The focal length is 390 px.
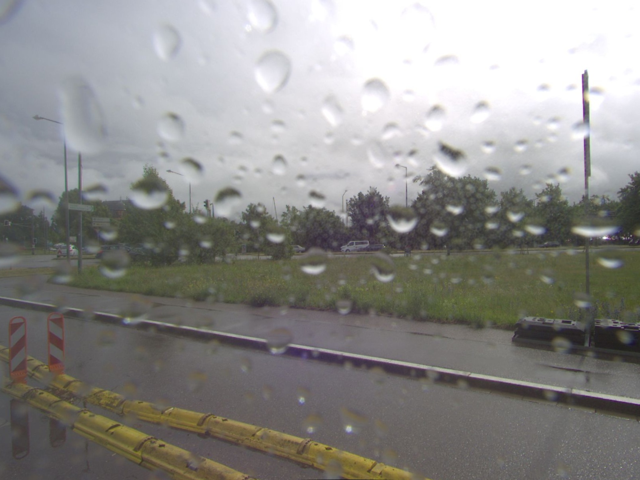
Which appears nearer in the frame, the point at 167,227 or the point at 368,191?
the point at 167,227

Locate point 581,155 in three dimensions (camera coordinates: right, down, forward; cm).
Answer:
(338, -104, 488)

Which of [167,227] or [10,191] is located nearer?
[10,191]

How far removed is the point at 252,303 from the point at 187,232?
16603mm

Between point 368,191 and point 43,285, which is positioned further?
point 368,191

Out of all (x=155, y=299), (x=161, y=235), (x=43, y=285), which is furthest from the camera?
(x=161, y=235)

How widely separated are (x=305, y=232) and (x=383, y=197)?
1432 cm

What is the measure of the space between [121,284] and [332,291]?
7.59m

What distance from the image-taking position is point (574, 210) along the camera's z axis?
73.0 meters

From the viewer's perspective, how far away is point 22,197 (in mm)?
19925

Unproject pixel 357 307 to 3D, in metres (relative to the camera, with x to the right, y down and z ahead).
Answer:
(0.78, 1.33, 8.00)

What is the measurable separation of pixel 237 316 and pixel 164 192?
19640 millimetres

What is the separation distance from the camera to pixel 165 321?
7.91 m

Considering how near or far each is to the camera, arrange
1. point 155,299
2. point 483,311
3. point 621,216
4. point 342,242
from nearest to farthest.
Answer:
point 483,311 → point 155,299 → point 621,216 → point 342,242

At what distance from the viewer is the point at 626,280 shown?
44.9 ft

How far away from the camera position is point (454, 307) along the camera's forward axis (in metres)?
7.23

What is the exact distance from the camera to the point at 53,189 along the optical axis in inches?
814

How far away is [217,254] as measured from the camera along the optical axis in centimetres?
2607

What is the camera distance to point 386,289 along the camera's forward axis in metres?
10.9

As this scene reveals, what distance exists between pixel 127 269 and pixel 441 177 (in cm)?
3359

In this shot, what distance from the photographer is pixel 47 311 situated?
33.6ft

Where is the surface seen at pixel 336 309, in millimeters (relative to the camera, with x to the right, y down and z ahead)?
(357, 1401, 8257)

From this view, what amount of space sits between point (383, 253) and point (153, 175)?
18899 mm
